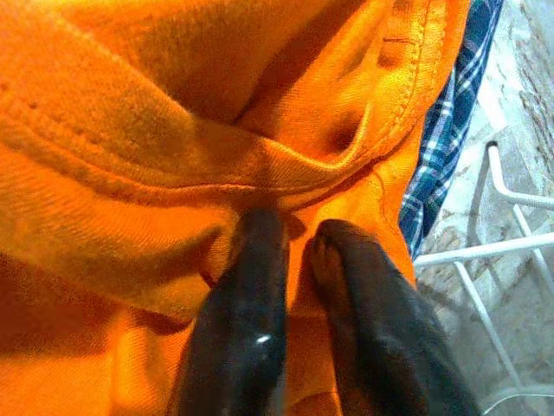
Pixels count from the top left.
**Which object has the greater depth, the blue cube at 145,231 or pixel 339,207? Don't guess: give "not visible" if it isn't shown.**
not visible

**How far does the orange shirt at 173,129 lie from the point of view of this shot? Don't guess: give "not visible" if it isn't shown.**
About 6.7 cm.

